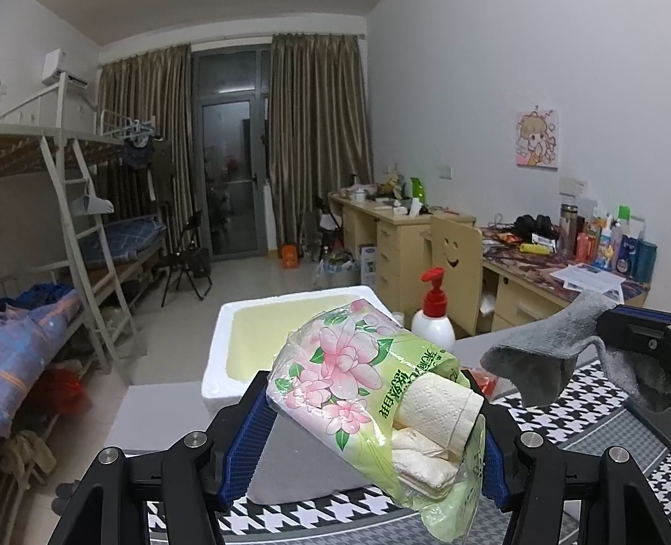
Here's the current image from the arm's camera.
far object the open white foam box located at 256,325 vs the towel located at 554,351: open white foam box
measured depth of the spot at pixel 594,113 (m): 0.92
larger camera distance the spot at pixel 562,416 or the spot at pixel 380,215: spot at pixel 380,215
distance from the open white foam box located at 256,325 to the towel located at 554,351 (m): 0.31
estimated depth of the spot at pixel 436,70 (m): 2.06
